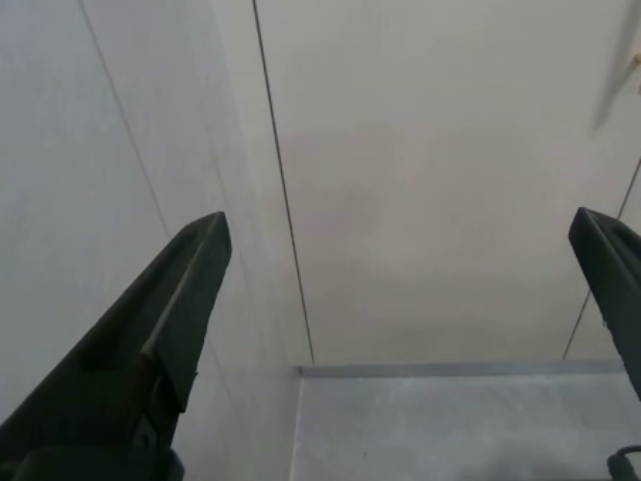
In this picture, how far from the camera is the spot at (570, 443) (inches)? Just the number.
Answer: 26.2
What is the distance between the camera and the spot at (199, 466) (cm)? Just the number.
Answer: 35.2
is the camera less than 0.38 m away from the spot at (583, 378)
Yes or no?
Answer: no
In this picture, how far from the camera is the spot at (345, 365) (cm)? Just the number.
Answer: 75.3
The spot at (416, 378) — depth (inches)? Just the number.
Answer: 30.4
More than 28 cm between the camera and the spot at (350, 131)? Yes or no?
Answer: yes
